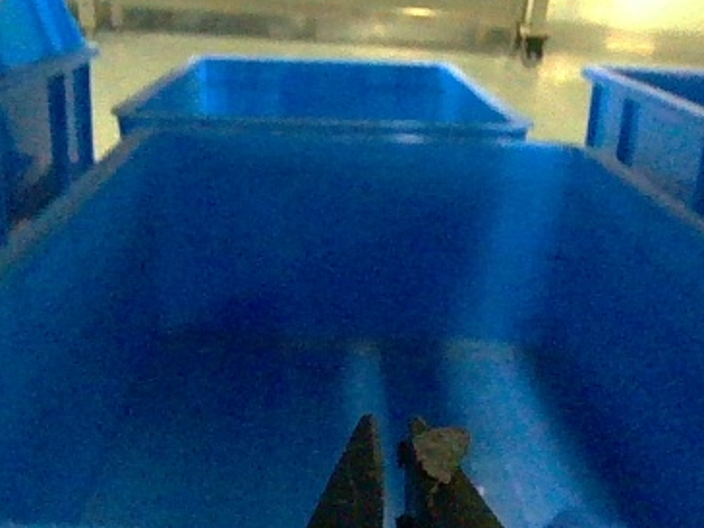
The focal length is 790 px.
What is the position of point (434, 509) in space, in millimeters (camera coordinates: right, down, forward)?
(9, 26, 83)

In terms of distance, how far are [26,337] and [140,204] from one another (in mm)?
207

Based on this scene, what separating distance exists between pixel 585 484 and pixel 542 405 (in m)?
0.079

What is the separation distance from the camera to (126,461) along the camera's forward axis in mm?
446

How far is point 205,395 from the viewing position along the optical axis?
515 millimetres

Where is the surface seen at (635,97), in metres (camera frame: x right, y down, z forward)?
(0.294, -0.173, 0.823)

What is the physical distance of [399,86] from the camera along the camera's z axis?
0.963 meters

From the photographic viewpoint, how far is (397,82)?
0.964 meters

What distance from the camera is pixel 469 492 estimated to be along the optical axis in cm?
8.7

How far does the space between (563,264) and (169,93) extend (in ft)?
1.369

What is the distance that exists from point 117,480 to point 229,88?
0.632 m

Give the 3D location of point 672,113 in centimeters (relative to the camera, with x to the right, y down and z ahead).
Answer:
(29.8, -14.1, 73.9)

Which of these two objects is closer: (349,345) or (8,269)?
(8,269)

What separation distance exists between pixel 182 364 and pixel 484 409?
8.26 inches

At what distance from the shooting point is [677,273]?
1.299 ft

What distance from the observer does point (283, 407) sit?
0.510 m

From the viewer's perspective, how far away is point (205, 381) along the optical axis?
1.738ft

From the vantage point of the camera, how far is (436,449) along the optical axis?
0.092 metres

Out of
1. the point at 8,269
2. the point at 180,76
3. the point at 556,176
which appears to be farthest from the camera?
the point at 180,76

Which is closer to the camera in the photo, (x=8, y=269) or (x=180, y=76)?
(x=8, y=269)

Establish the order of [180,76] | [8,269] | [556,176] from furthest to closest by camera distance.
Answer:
[180,76]
[556,176]
[8,269]

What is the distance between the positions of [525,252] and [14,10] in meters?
0.538

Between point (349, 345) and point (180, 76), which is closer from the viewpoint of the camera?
point (349, 345)
